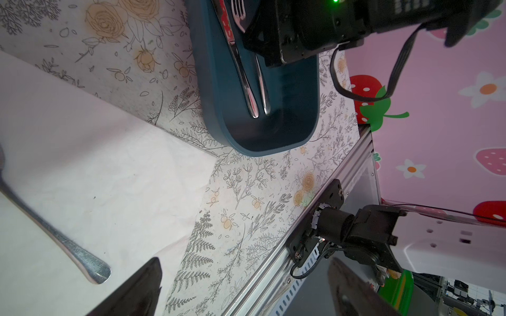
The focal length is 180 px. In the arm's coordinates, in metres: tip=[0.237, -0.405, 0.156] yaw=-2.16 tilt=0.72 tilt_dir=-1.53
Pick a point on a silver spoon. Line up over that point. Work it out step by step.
Silver spoon: at (95, 269)
Where the gripper would land: (174, 205)
Gap right in the image ≈ -0.074 m
Gap up in the image ≈ -0.048 m
Image right, in the arm's axes = (cos(yaw), sin(yaw)) = (cos(-2.16), sin(-2.16)) = (-0.556, -0.831)
Image up, in the arm's axes = (-sin(yaw), cos(yaw)) = (0.831, -0.556)
Move = gap right · image right + gap up · image up = -0.074 · (-0.556, -0.831) + (-0.048) · (0.831, -0.556) = (0.001, 0.088) m
New position = tip + move = (0.237, -0.405) + (0.001, 0.088) = (0.238, -0.317) m
Length of the move = √(0.001² + 0.088²) = 0.088 m
Lined up before moving (within 0.02 m)? 0.088 ≥ 0.02, so no
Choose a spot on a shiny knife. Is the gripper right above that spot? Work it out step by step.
Shiny knife: at (225, 29)
Where the gripper would land: (174, 205)
Gap right in the image ≈ 0.066 m
Gap up in the image ≈ 0.204 m
Image right, in the arm's axes = (cos(yaw), sin(yaw)) = (cos(-2.16), sin(-2.16)) = (-0.556, -0.831)
Image up, in the arm's axes = (-sin(yaw), cos(yaw)) = (0.831, -0.556)
Move = gap right · image right + gap up · image up = 0.066 · (-0.556, -0.831) + 0.204 · (0.831, -0.556) = (0.133, -0.168) m
New position = tip + move = (0.237, -0.405) + (0.133, -0.168) = (0.370, -0.573) m
Length of the move = √(0.133² + (-0.168)²) = 0.214 m
Lined up (within 0.02 m)? 0.214 ≥ 0.02, so no
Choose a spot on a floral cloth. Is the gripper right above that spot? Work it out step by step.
Floral cloth: at (116, 47)
Where the gripper would land: (174, 205)
Gap right in the image ≈ -0.048 m
Gap up in the image ≈ 0.151 m
Image right, in the arm's axes = (cos(yaw), sin(yaw)) = (cos(-2.16), sin(-2.16)) = (-0.556, -0.831)
Image up, in the arm's axes = (-sin(yaw), cos(yaw)) = (0.831, -0.556)
Move = gap right · image right + gap up · image up = -0.048 · (-0.556, -0.831) + 0.151 · (0.831, -0.556) = (0.152, -0.044) m
New position = tip + move = (0.237, -0.405) + (0.152, -0.044) = (0.389, -0.449) m
Length of the move = √(0.152² + (-0.044)²) = 0.158 m
Lined up (within 0.02 m)? 0.158 ≥ 0.02, so no
